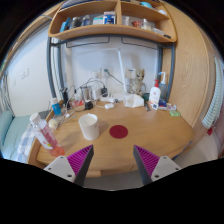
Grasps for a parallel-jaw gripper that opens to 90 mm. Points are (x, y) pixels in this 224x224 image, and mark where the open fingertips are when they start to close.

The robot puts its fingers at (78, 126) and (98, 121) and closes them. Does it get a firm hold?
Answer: Yes

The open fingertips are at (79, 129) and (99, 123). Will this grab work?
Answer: Yes

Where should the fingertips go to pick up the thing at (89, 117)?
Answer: [[78, 127], [99, 122]]

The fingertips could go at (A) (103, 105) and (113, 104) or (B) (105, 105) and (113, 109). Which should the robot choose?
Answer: B

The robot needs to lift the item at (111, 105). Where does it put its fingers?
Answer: [[103, 106], [114, 107]]

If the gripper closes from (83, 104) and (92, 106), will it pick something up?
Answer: Yes

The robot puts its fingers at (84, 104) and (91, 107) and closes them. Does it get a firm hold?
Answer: Yes

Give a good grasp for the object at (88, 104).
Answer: [[83, 107], [93, 102]]

